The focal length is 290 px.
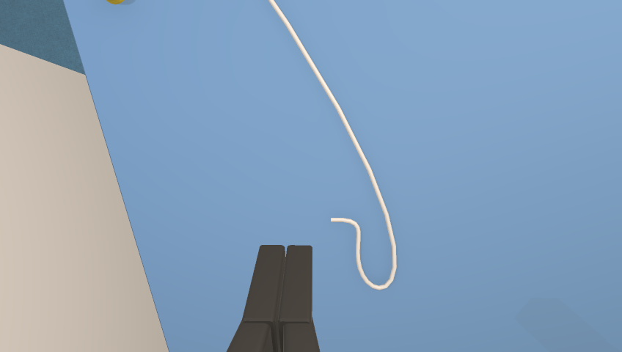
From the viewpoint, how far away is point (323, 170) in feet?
1.05

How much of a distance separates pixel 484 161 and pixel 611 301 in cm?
23.7

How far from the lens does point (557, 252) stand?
1.114 ft

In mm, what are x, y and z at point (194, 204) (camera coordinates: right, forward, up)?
(-128, 318, -32)

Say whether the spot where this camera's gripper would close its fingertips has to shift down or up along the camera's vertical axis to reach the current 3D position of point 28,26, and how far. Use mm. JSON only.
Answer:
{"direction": "up", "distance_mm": 542}

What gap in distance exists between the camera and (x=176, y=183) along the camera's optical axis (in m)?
0.32

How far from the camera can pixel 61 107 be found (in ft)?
2.12

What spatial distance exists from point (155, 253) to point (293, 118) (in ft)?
0.70

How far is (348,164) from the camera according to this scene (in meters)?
0.32

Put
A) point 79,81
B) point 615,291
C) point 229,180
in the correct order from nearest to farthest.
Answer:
1. point 229,180
2. point 615,291
3. point 79,81

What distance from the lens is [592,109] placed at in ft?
1.07

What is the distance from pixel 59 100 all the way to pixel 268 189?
0.64 meters

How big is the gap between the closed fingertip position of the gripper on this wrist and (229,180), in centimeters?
22.8

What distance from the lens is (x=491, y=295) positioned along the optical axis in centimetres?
34.1

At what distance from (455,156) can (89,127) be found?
0.82m

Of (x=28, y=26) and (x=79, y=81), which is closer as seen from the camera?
(x=79, y=81)

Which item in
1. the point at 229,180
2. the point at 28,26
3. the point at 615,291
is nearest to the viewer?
the point at 229,180

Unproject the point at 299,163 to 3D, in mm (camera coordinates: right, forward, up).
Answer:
(-13, 319, 13)

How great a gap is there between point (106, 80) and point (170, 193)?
5.35 inches

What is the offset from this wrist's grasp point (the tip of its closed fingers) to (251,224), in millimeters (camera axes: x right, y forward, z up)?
(-57, 216, -20)

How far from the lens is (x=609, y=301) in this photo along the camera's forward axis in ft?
1.14

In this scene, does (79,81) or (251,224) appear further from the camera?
(79,81)

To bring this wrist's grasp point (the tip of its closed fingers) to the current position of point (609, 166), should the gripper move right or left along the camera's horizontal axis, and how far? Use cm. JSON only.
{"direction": "right", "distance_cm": 35.5}

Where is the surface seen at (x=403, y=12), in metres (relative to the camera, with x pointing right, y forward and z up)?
(0.100, 0.310, 0.176)

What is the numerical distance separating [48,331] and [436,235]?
2.134 ft

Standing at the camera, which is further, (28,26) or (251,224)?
(28,26)

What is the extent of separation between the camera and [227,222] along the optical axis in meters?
0.32
